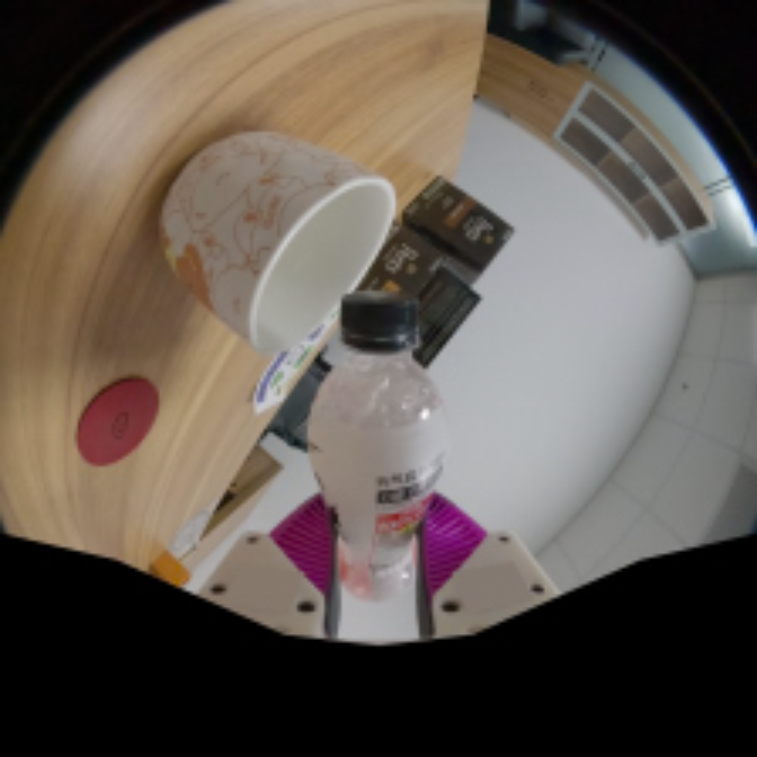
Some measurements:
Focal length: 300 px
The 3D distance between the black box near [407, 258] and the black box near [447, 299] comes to 3 in.
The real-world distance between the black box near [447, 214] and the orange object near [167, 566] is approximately 33 in.
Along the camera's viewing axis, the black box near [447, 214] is 15 in out.
